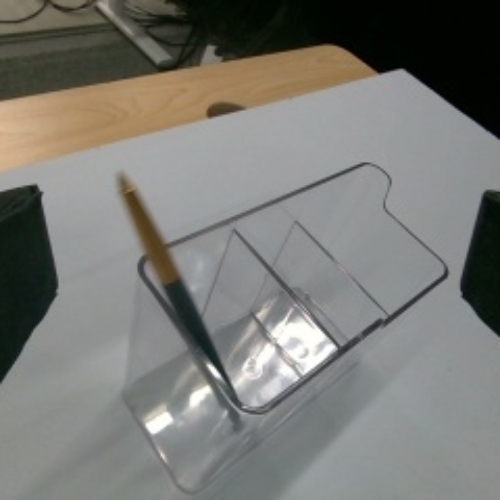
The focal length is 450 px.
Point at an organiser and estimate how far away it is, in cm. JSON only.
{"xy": [305, 271], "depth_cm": 20.7}
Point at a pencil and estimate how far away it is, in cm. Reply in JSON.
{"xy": [151, 242], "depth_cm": 14.2}
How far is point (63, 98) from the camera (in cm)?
38.2
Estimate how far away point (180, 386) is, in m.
0.150
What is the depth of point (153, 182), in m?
0.315
